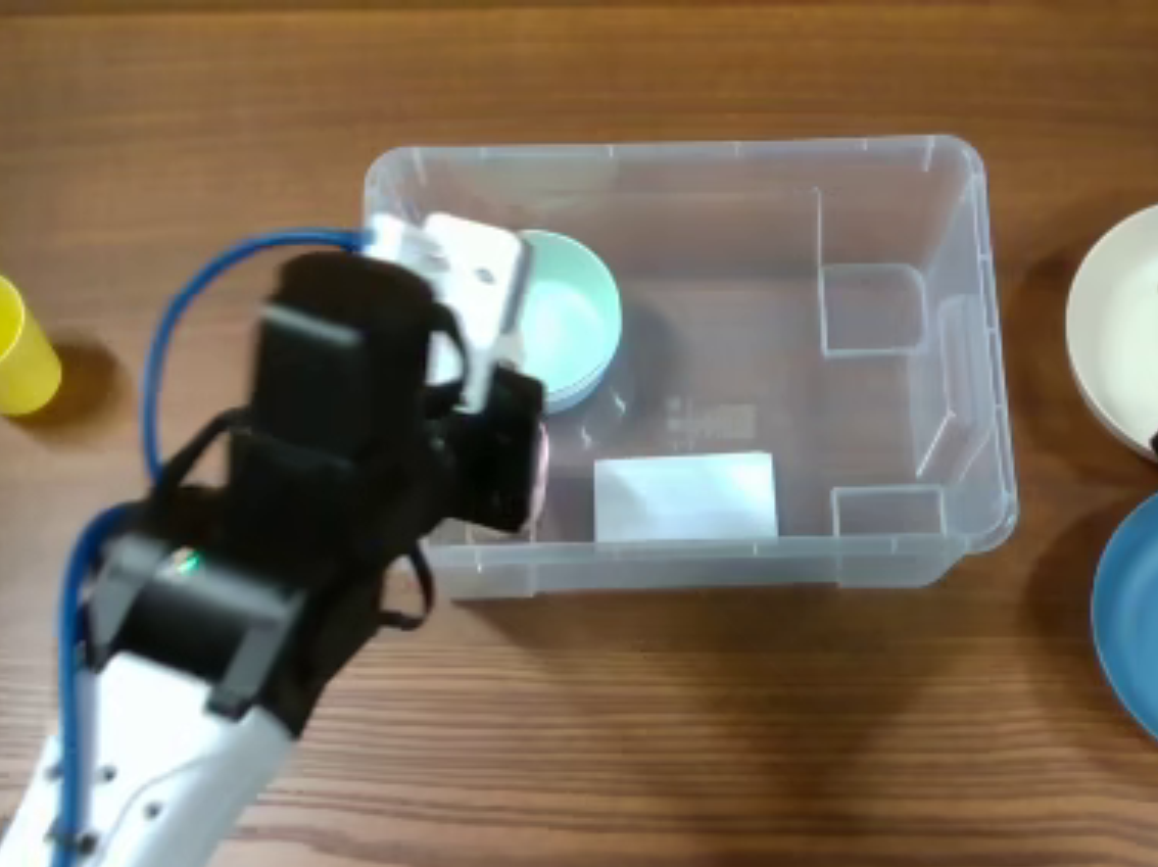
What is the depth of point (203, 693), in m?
0.443
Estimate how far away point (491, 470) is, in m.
0.616
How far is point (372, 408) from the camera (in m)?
0.500
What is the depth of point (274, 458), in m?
0.493
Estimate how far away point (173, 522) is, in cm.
46.9
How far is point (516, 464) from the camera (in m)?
0.612
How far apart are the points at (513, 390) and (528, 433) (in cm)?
2.0
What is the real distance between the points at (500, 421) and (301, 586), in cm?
16.8
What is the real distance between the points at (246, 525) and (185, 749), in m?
0.082
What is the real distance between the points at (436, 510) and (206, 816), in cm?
17.3
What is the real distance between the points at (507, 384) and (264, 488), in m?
0.142
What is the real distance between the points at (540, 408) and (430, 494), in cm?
6.8
